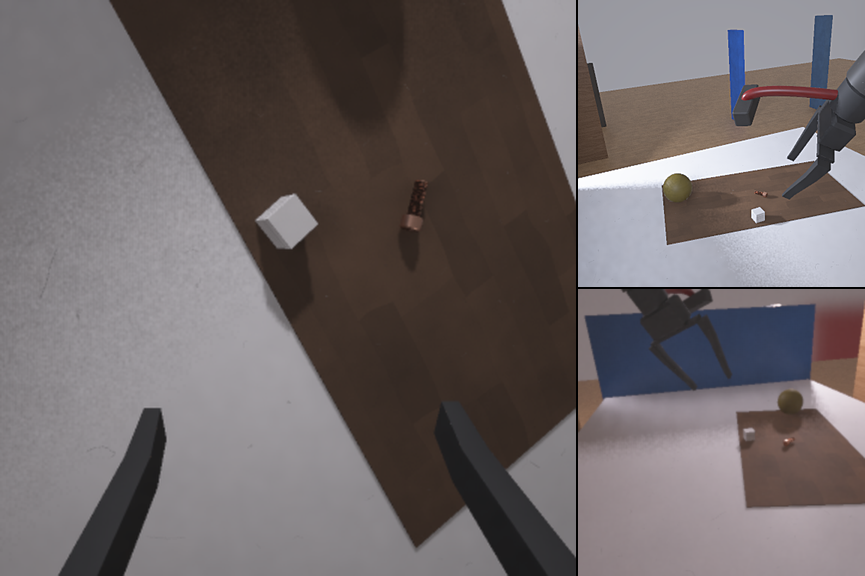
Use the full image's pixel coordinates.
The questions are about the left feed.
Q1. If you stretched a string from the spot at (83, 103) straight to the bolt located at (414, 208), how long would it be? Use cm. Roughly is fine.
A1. 19 cm.

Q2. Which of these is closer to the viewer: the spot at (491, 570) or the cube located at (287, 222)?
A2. The cube located at (287, 222).

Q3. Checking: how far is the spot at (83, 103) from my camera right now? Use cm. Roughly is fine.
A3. 24 cm.

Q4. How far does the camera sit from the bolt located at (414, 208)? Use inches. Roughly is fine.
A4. 12 in.

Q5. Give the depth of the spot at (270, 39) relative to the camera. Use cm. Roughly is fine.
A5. 27 cm.

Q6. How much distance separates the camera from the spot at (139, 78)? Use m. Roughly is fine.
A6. 0.25 m.

